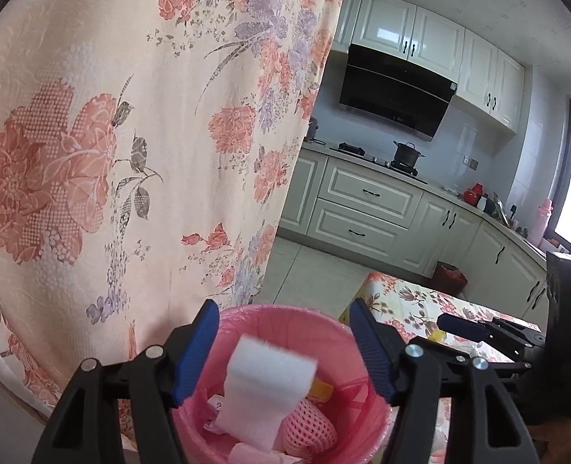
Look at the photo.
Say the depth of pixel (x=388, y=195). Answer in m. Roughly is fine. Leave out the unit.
1.63

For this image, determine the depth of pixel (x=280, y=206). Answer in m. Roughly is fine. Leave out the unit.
0.65

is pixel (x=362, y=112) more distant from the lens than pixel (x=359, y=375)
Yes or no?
Yes

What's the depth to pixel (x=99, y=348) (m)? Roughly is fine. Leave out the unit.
0.12

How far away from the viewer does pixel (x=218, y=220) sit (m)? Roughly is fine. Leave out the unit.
0.33

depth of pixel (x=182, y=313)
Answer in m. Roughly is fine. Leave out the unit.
0.31

